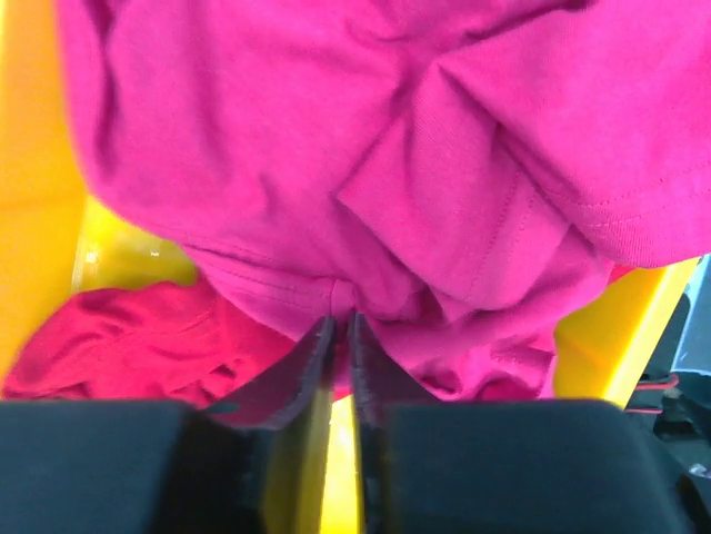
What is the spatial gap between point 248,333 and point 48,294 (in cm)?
8.2

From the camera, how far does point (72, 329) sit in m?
0.17

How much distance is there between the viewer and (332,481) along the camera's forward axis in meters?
0.23

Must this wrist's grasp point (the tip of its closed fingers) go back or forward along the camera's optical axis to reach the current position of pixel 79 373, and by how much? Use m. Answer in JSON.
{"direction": "forward", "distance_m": 0.025}

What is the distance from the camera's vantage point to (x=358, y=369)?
0.321 ft

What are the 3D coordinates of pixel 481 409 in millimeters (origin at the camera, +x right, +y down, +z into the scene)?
(10, 11, 34)

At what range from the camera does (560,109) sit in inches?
4.18

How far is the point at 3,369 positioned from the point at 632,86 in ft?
0.72

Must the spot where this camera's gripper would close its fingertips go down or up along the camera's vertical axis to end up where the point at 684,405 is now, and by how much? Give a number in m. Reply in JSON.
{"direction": "down", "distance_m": 0.062}

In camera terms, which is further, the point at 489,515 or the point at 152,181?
the point at 152,181

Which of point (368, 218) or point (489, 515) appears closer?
point (489, 515)

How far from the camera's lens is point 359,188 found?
0.421 ft

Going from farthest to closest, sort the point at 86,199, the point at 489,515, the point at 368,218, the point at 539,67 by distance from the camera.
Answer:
the point at 86,199 → the point at 368,218 → the point at 539,67 → the point at 489,515

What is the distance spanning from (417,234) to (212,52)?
0.274 ft

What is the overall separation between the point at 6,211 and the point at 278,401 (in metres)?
0.12

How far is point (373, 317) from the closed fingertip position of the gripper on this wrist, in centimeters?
1.4

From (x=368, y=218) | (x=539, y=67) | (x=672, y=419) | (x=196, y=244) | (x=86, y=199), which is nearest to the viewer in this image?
(x=539, y=67)

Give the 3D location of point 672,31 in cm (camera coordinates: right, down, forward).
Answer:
(7.8, -5.9, 10.7)

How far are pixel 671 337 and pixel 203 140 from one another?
0.25 m

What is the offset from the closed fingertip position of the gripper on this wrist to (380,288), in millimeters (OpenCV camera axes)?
(13, -13, 1)

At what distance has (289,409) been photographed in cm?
7.5

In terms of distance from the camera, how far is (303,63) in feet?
0.43

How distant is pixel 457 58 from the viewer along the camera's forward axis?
0.12 m

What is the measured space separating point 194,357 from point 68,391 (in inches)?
2.41

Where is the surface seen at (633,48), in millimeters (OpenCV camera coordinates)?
(68, -54, 106)

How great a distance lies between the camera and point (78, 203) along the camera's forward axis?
6.87 inches

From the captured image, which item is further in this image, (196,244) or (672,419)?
(672,419)
